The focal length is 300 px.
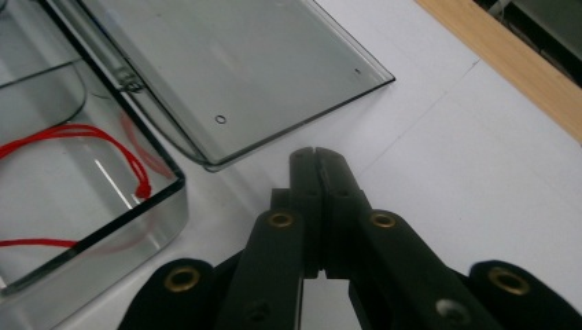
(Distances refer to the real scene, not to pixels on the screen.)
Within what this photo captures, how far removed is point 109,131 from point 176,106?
0.03 metres

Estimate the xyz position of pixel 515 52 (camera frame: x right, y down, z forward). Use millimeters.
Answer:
(181, -90, 237)

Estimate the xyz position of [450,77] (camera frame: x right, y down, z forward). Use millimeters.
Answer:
(95, -52, 176)

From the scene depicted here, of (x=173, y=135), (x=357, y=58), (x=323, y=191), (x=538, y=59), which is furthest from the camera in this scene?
(x=538, y=59)

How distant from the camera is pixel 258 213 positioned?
4.48 inches

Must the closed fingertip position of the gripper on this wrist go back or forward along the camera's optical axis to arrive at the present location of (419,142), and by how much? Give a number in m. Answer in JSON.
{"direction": "forward", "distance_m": 0.037}

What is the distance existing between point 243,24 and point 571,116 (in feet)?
0.80

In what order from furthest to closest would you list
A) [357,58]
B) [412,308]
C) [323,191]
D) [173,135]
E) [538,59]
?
[538,59], [357,58], [173,135], [323,191], [412,308]

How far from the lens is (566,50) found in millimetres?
1165

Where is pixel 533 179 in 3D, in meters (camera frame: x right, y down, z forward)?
(0.129, 0.008, 0.157)

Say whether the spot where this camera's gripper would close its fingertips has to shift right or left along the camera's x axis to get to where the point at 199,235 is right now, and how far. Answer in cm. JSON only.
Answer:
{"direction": "left", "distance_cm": 4.1}

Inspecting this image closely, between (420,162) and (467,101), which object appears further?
(467,101)

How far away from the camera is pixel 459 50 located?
18.9cm

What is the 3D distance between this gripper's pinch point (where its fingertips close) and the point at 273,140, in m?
0.03

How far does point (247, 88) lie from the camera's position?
137 mm

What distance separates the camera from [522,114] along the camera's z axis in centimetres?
17.7

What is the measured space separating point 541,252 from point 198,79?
17.7 cm

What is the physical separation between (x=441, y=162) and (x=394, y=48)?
0.07 meters

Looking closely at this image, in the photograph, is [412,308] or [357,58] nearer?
[412,308]

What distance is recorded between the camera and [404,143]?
146mm

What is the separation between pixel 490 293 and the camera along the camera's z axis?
0.05 meters

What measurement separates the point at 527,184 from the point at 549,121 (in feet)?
0.18

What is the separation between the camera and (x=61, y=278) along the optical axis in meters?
0.06

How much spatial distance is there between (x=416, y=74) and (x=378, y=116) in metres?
0.04

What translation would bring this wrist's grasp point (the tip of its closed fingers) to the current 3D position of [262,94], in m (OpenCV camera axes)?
(-0.021, -0.039, 0.026)

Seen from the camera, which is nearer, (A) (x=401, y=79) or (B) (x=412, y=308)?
(B) (x=412, y=308)

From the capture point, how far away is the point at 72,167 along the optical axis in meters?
0.10
